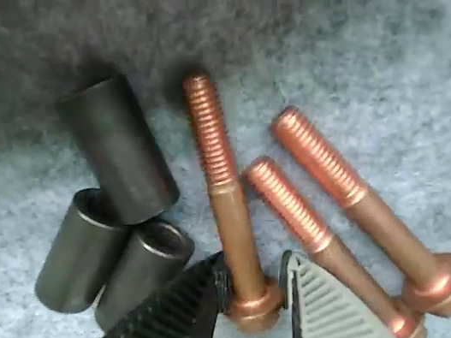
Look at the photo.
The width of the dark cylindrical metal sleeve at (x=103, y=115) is 1.5cm.
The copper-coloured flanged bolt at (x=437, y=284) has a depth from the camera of 10.1cm.
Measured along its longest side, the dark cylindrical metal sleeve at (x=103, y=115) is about 3.1cm.
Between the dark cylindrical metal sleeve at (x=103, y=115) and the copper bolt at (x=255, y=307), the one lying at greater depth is the copper bolt.
